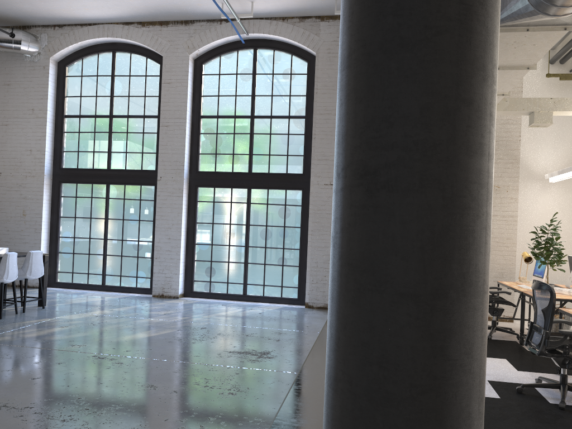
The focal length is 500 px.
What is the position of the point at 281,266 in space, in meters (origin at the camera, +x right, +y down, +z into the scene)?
(-0.08, 0.85, 9.57)

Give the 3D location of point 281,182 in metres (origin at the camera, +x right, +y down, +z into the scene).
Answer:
(-0.08, -0.75, 9.53)

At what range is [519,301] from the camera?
7.73m

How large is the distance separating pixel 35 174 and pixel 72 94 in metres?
1.83

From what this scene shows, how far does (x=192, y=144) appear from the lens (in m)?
9.86

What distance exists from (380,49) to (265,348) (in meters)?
5.00

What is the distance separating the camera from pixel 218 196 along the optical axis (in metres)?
9.82

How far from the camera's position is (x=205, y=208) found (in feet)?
32.4

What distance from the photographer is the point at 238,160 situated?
9763 mm

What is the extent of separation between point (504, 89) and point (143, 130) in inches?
283

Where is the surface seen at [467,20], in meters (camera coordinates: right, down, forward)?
(0.54, -0.59, 1.46)

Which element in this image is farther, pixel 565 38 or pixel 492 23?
pixel 565 38

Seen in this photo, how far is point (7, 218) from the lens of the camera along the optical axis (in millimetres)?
10290

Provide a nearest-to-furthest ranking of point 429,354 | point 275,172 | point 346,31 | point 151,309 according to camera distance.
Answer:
point 429,354
point 346,31
point 151,309
point 275,172

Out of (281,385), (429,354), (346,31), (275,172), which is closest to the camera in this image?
(429,354)

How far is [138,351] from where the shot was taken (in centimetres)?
563

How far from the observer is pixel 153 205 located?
10.1 meters

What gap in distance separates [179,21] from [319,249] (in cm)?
522

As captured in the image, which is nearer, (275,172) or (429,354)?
(429,354)

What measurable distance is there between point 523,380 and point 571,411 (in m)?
0.87

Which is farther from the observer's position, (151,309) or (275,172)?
(275,172)

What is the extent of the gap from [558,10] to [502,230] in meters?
6.24

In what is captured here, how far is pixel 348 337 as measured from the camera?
155 centimetres
